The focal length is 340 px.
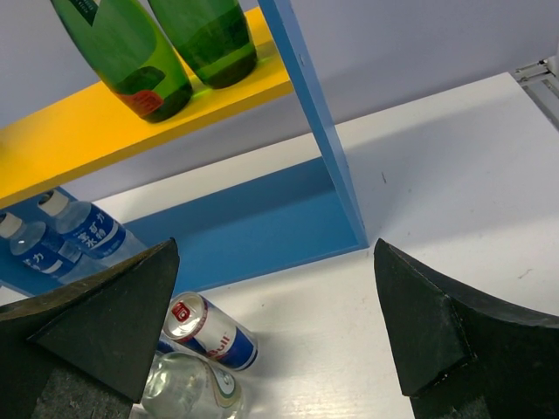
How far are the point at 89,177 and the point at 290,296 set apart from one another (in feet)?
1.877

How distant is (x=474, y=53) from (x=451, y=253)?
1.195 feet

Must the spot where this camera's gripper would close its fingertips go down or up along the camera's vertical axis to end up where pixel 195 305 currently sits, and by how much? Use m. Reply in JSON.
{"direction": "down", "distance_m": 0.085}

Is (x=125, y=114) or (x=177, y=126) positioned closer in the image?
(x=177, y=126)

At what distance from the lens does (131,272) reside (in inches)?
4.23

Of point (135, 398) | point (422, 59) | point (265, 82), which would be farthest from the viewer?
point (422, 59)

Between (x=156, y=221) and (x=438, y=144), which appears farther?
(x=156, y=221)

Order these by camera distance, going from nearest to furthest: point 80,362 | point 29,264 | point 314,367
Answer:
point 80,362 < point 314,367 < point 29,264

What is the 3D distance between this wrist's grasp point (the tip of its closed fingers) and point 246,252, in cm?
39.9

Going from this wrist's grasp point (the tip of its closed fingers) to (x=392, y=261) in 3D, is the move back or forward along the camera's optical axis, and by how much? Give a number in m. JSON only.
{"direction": "back", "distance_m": 0.025}

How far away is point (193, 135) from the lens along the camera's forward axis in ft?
2.261

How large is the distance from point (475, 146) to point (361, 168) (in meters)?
0.173

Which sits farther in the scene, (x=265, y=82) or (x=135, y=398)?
(x=265, y=82)

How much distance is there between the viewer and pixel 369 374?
38.1 centimetres

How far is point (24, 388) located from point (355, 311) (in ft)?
1.312

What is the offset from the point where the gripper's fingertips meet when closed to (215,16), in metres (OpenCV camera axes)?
(-0.052, -0.172, 0.124)

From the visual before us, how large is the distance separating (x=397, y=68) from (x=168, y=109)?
1.425 feet

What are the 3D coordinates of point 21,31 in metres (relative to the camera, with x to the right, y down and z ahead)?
(-0.421, -0.280, 0.542)

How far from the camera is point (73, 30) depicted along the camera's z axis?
0.855 ft

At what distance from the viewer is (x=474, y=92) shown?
1.911 feet

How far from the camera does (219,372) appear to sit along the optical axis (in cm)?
38.0

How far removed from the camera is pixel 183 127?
313 millimetres

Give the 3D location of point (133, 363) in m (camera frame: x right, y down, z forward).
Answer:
(-0.049, 0.049, 0.108)

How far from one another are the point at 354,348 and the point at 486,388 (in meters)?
0.365

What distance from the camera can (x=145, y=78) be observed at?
0.948ft

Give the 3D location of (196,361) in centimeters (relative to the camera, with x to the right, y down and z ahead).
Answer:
(-9.2, 15.7, 34.8)

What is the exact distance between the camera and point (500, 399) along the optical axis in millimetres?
64
